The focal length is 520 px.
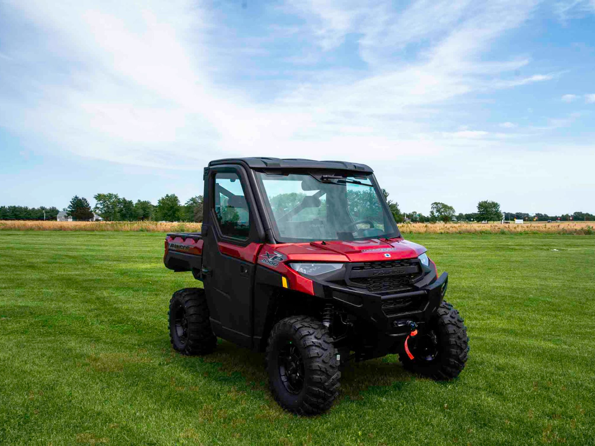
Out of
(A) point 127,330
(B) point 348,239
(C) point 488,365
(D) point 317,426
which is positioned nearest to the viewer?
(D) point 317,426

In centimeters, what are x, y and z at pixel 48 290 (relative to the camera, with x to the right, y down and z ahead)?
(-622, 168, 1310)

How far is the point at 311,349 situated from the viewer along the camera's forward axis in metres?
4.74

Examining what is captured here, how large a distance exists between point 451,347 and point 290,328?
1.92m

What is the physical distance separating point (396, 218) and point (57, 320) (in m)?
6.47

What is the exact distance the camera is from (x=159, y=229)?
162 ft

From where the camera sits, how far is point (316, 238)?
5.47 meters

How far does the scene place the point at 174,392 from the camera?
5.56 metres

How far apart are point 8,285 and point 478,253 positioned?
2017 centimetres

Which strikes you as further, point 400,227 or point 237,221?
point 400,227

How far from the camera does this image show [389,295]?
4.95m

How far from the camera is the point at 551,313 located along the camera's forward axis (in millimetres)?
10319

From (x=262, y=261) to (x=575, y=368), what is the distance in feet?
14.1

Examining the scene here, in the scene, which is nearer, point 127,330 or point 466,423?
point 466,423

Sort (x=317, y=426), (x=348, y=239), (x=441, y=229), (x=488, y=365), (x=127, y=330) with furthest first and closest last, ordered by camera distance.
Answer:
1. (x=441, y=229)
2. (x=127, y=330)
3. (x=488, y=365)
4. (x=348, y=239)
5. (x=317, y=426)

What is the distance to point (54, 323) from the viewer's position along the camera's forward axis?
30.0 feet

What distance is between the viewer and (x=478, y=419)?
4902 mm

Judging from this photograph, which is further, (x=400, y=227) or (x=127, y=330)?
(x=400, y=227)

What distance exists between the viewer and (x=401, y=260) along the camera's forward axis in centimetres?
522

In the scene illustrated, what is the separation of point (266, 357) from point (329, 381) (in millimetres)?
815

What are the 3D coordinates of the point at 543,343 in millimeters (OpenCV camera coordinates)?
(3692, 1813, 7874)

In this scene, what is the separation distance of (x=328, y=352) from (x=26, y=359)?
426 centimetres

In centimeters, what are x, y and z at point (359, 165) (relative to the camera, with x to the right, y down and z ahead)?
(72, -66, 609)
